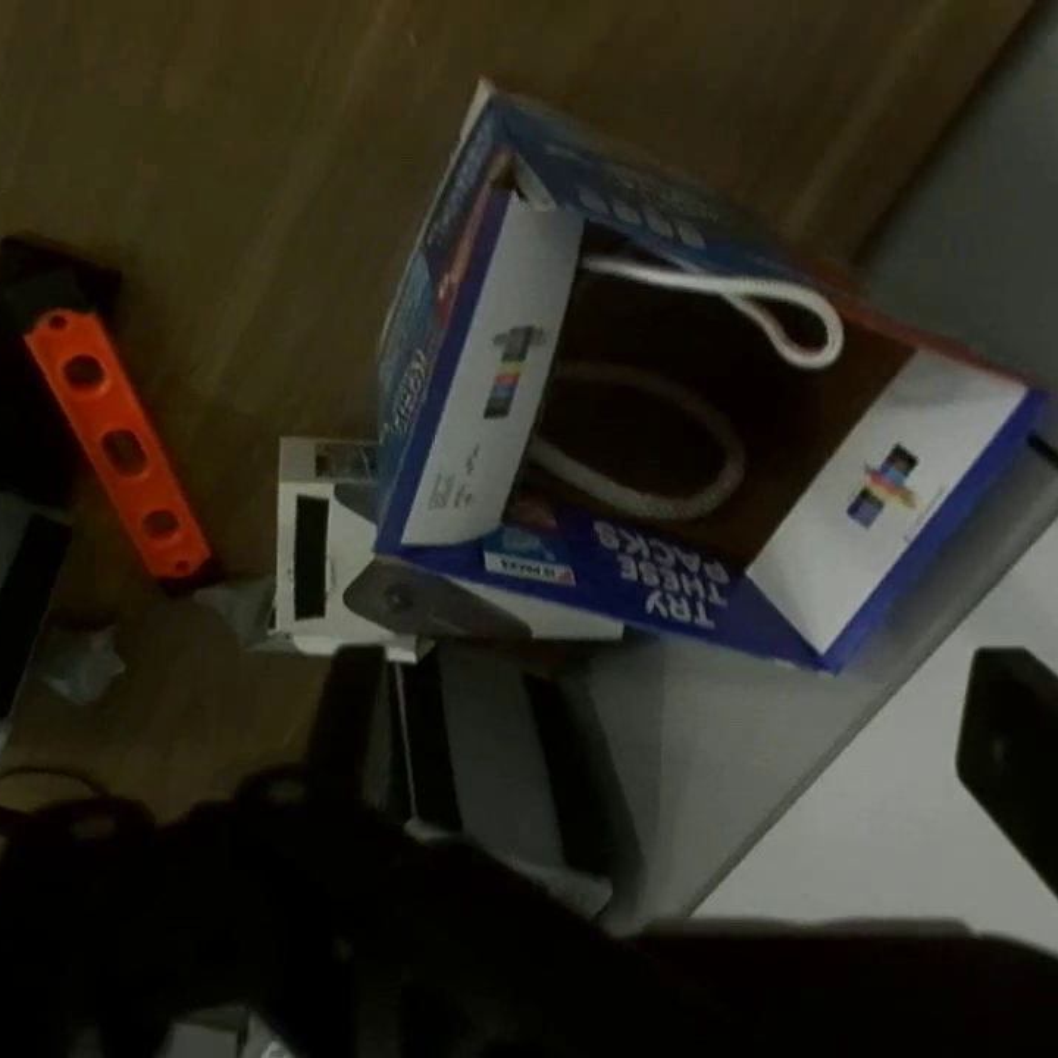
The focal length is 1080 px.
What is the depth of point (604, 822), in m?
0.721
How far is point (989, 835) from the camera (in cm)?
47.0
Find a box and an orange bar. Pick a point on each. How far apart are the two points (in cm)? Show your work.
Box: at (879, 435), depth ≈ 52.9 cm
Orange bar: at (69, 343), depth ≈ 60.5 cm
Offset across the image ≈ 43.0 cm
Depth offset = 60.5 - 52.9 = 7.6 cm
Distance = √(offset across the image² + depth offset²) = √(43.0² + 7.6²) = 43.7 cm
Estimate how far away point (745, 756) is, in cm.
62.6
